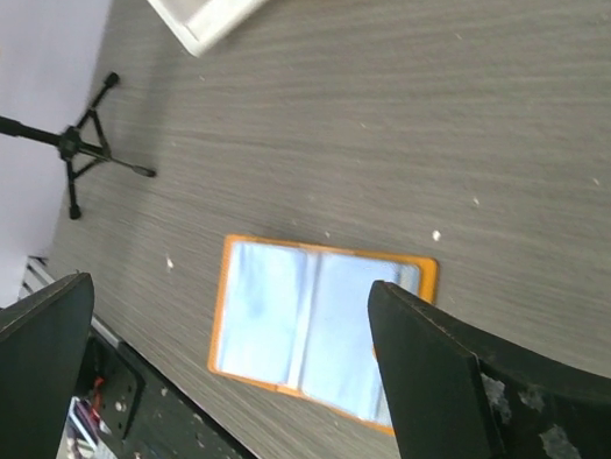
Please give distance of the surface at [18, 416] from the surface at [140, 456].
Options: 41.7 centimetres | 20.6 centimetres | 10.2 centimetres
41.7 centimetres
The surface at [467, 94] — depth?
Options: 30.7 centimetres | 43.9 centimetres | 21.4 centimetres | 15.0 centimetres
30.7 centimetres
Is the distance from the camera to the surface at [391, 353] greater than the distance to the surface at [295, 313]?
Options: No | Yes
No
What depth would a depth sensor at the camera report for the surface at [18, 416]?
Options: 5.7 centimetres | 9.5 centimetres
9.5 centimetres
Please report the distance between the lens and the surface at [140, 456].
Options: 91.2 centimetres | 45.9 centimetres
45.9 centimetres
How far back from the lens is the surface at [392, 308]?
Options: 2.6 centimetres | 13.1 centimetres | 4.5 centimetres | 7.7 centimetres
13.1 centimetres
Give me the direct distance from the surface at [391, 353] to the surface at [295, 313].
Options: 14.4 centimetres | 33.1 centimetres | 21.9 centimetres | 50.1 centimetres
21.9 centimetres
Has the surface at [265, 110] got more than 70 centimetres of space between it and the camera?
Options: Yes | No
No
